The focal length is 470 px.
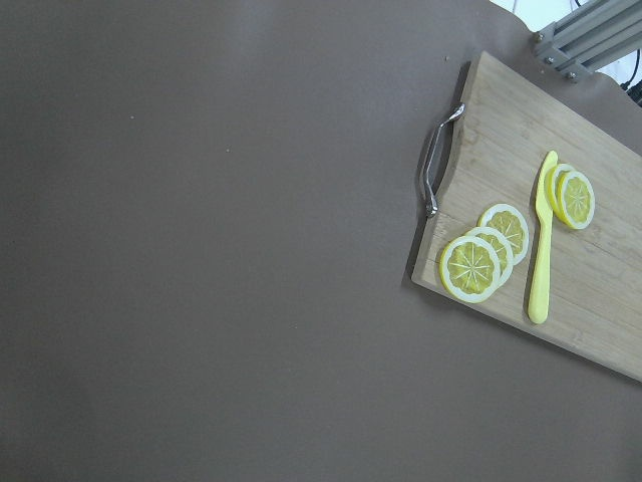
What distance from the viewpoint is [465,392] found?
415 millimetres

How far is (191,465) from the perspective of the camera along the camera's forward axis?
0.322m

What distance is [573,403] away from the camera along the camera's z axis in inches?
18.17

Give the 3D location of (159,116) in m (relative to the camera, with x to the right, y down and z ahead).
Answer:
(-0.119, -0.094, 0.345)

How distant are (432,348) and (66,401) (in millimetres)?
283

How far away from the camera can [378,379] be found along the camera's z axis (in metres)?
0.384

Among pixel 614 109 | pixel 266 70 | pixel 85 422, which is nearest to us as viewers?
pixel 85 422

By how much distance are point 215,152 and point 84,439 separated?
216 millimetres

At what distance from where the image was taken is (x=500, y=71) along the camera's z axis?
0.460 meters

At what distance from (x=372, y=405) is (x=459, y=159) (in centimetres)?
22.9

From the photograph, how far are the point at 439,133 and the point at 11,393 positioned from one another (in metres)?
0.387

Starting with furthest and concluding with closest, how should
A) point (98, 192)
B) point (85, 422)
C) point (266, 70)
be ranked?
point (266, 70)
point (98, 192)
point (85, 422)

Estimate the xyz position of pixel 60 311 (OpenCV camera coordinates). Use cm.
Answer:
(-17.0, 4.4, 30.4)

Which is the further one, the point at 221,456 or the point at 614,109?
the point at 614,109

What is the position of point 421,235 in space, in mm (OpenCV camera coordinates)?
(90, -7, 418)

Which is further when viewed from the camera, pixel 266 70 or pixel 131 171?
pixel 266 70

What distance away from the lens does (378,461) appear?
37.5cm

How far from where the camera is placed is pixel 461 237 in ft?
1.320

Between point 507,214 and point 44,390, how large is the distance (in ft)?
1.287

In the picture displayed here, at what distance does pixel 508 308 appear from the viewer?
42.3 cm

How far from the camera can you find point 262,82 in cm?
37.9

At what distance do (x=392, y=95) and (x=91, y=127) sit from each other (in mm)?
253

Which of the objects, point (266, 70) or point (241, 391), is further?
point (266, 70)
